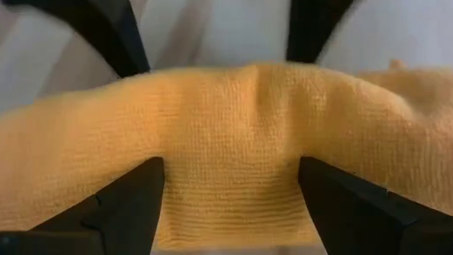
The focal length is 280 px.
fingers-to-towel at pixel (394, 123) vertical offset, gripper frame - 0.021 meters up.
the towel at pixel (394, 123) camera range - 0.099 meters.
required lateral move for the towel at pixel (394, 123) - Right.
